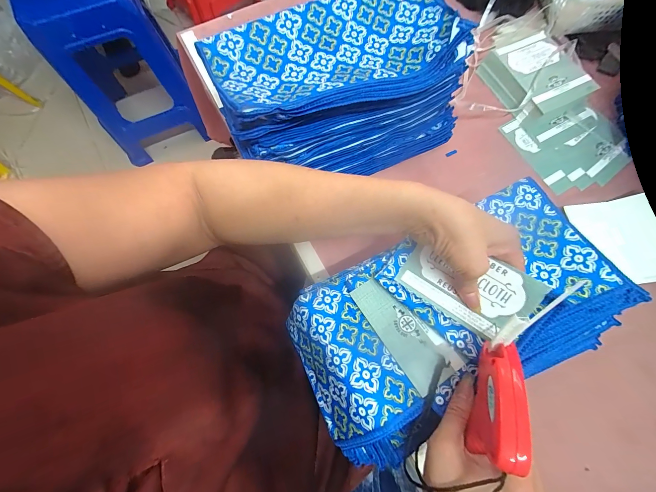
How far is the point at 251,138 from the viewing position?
0.329 m

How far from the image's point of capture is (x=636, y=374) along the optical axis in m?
0.390

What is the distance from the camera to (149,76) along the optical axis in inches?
52.12

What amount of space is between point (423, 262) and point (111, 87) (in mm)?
1664

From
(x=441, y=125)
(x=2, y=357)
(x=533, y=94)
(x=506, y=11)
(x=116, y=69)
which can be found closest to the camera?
(x=2, y=357)

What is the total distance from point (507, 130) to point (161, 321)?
0.582 metres

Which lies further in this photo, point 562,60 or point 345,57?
point 562,60

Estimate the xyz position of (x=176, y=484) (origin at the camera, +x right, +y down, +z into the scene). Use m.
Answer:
(-0.096, 0.151, 0.179)

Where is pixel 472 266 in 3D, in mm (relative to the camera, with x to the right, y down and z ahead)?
(121, 17, 236)

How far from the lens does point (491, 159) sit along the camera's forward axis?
47.8 cm

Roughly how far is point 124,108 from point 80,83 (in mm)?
484

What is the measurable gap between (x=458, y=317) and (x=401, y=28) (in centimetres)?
36.9

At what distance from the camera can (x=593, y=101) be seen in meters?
0.524

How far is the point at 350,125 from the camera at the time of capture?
1.218 ft

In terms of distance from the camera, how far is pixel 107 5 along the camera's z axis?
78.3cm

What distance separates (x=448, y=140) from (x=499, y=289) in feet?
0.938

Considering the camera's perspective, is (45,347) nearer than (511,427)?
Yes

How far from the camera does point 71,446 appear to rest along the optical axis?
14.6 cm

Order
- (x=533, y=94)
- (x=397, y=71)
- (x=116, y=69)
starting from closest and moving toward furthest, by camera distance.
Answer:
(x=397, y=71) → (x=533, y=94) → (x=116, y=69)

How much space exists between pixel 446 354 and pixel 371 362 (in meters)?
0.073

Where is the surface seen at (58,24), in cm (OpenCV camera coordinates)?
(-73.4, -60.4, 76.9)

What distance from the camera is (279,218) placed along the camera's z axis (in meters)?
0.251

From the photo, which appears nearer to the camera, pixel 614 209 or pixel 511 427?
pixel 511 427
